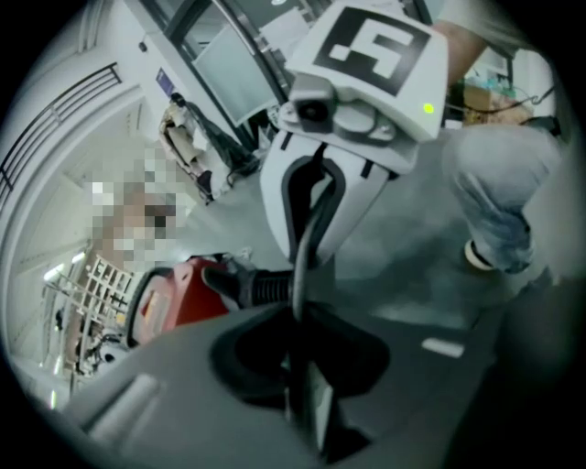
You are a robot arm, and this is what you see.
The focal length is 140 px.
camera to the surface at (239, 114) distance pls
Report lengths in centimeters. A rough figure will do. It's 155 centimeters away.
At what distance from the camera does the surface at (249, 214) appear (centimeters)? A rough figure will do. Depth: 104 centimeters.
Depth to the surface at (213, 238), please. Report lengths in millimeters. Close to 1077 millimeters.
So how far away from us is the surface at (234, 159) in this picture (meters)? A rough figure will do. Estimated at 1.62 meters.
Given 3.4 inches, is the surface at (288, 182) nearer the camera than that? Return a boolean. false
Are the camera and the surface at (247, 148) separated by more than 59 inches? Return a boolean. true
